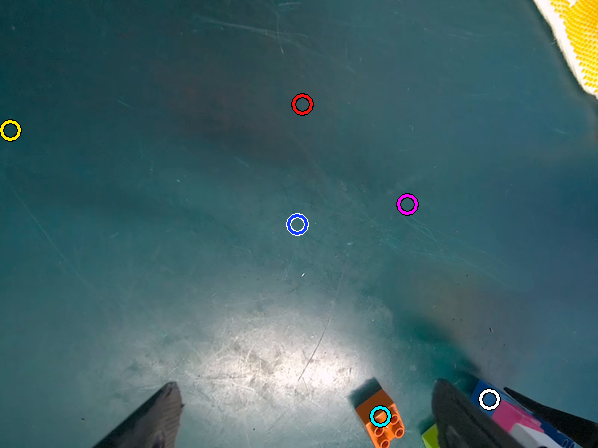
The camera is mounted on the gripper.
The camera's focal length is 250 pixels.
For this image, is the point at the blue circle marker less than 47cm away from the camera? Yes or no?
yes

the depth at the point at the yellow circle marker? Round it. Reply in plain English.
Seen from the camera, the point at the yellow circle marker lies at a depth of 14cm.

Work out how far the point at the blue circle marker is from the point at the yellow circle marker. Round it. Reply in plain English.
A string stretched from the point at the blue circle marker to the point at the yellow circle marker would measure 17cm.

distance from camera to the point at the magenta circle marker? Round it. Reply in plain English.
In camera coordinates, the point at the magenta circle marker has a depth of 21cm.

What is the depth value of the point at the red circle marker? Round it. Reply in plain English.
From where the picture was taken, the point at the red circle marker is about 18cm away.

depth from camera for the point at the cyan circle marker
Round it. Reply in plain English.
The point at the cyan circle marker sits 21cm from the camera.

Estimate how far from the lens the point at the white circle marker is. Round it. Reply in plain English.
Along the camera's viewing axis, the point at the white circle marker is 24cm out.

